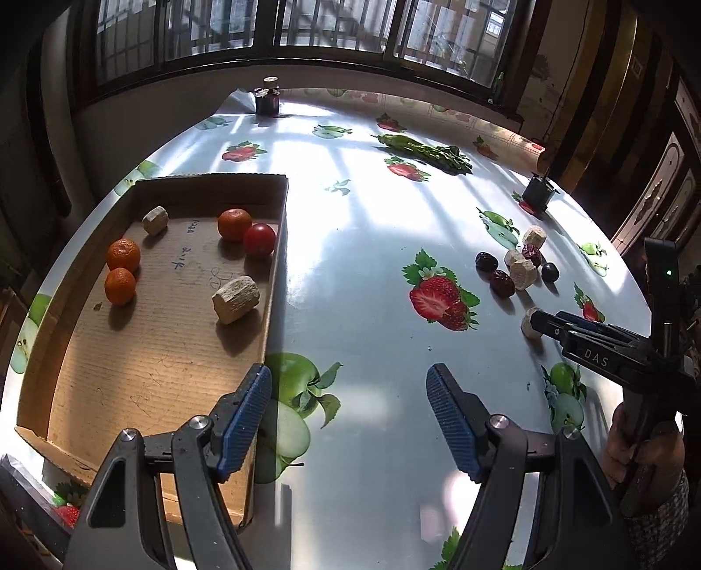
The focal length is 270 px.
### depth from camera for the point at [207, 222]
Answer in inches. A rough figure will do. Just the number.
10

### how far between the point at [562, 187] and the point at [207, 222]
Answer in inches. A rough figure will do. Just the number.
63

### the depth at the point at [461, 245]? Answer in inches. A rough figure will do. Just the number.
12

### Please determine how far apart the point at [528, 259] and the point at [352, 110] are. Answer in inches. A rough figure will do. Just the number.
22

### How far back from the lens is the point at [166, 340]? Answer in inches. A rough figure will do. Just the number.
7

